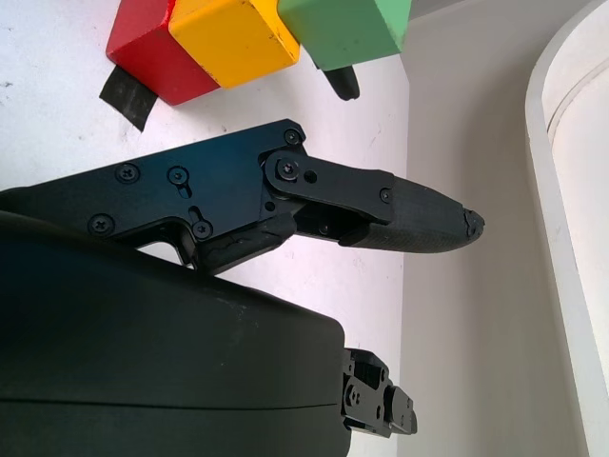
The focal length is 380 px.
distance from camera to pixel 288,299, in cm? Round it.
Around 34 centimetres.
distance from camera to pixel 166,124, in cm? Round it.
Around 24 centimetres.
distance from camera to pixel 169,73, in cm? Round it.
Around 21 centimetres.
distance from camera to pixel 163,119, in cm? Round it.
Around 24 centimetres.
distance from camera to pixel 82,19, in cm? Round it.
Around 20 centimetres.
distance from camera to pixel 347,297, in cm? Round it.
Around 46 centimetres.
